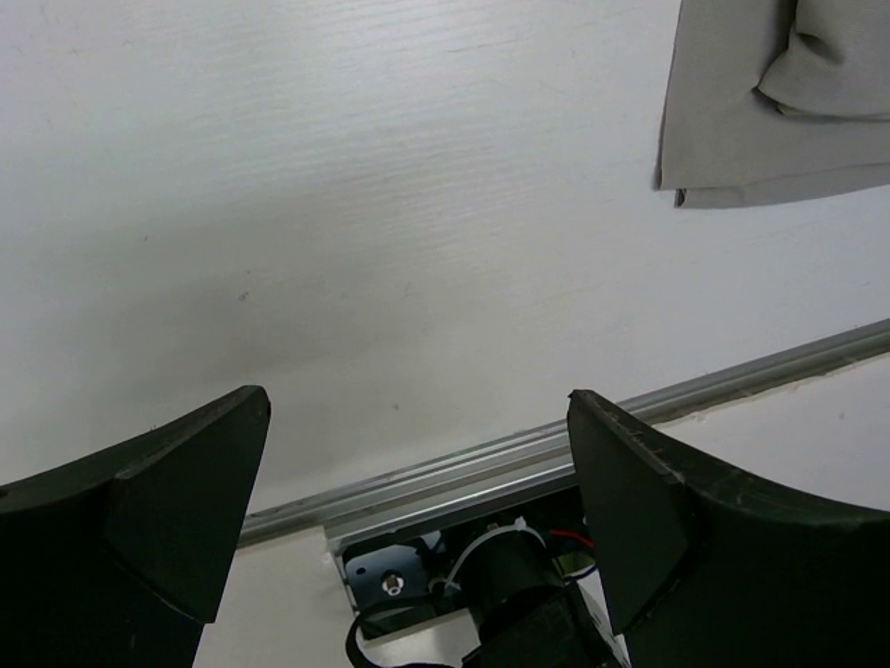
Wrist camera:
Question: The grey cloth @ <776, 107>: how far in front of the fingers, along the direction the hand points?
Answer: It's 191 millimeters.

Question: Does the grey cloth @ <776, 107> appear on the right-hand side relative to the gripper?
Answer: yes

